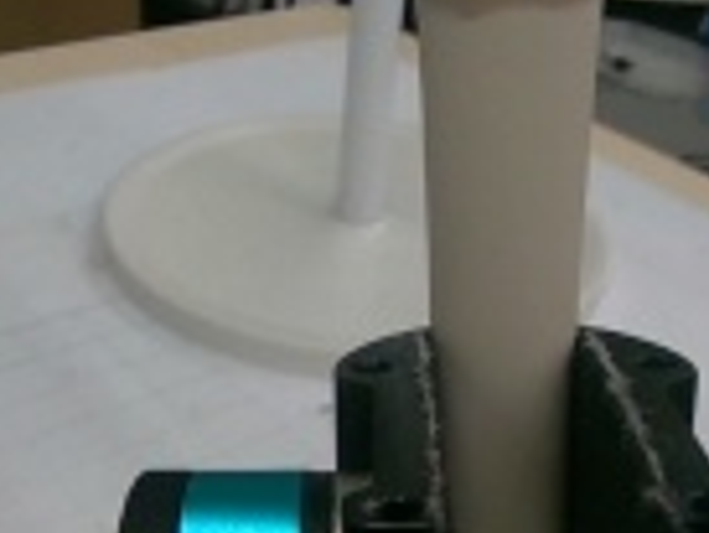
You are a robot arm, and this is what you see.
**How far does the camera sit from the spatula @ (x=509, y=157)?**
approximately 81 mm

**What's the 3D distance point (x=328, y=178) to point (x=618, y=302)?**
approximately 140 mm

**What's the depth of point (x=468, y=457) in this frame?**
approximately 90 mm

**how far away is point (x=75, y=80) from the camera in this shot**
approximately 613 mm

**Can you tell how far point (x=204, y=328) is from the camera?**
approximately 402 mm

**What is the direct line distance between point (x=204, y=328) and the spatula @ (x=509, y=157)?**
approximately 328 mm

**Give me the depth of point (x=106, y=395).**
approximately 374 mm

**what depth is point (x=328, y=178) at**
approximately 505 mm

